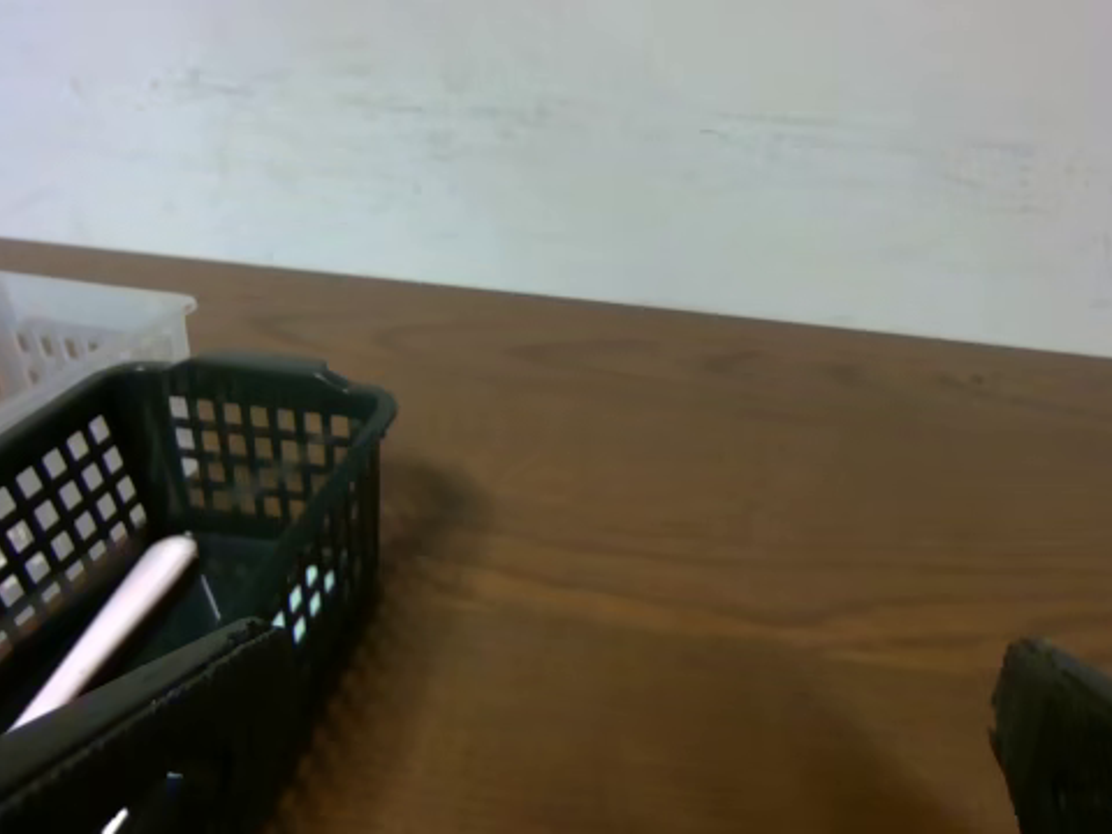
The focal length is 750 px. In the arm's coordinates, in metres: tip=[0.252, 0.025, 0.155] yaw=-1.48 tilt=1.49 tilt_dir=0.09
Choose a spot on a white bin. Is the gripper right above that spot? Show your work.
White bin: pixel (8, 334)
Going straight down, the gripper lands: below the image
Error right in the image ≈ -0.309 m
Error up in the image ≈ 0.271 m
Image right, in the arm's axes = (cos(yaw), sin(yaw)) = (cos(-1.48), sin(-1.48)) = (0.091, -0.996)
Image up, in the arm's axes = (-sin(yaw), cos(yaw)) = (0.996, 0.091)
Move = error right × image right + error up × image up = -0.309 × (0.091, -0.996) + 0.271 × (0.996, 0.091) = (0.242, 0.332) m
New position = tip + move = (0.252, 0.025) + (0.242, 0.332) = (0.494, 0.357) m
Distance to move = √(0.242² + 0.332²) = 0.411 m
Lined up (within 0.02 m)? 0.411 ≥ 0.02, so no
